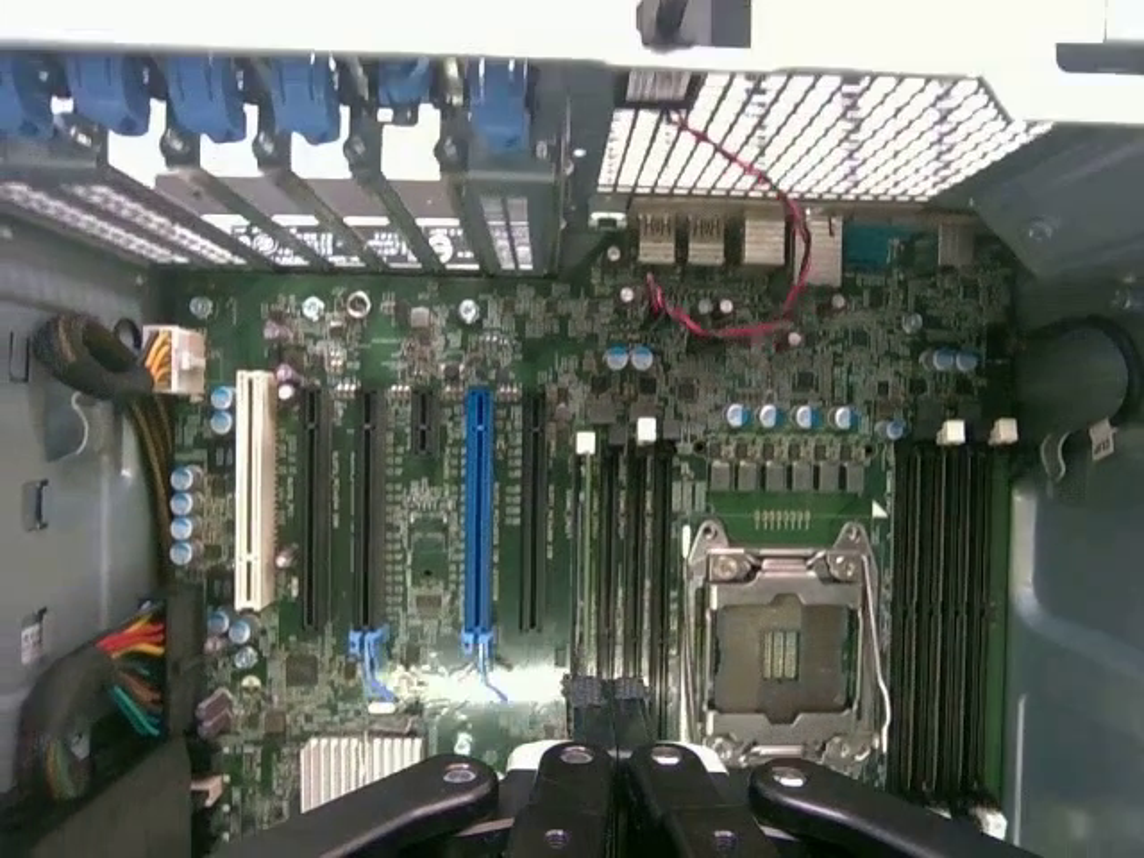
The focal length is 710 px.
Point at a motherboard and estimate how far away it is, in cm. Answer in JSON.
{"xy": [471, 501], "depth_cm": 26.1}
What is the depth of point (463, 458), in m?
0.27
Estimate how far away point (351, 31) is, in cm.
11.6
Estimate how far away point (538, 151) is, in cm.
15.9
